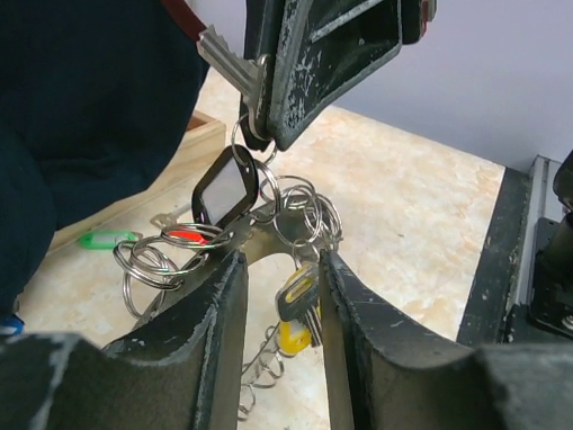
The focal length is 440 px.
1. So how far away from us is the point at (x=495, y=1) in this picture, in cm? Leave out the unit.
64.8
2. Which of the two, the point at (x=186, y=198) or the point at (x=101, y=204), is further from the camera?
point at (x=186, y=198)
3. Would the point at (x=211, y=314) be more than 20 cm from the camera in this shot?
No.
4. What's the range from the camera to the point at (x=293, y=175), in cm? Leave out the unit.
56.2
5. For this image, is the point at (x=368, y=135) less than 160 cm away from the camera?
Yes.
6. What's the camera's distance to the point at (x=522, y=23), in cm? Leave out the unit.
64.5
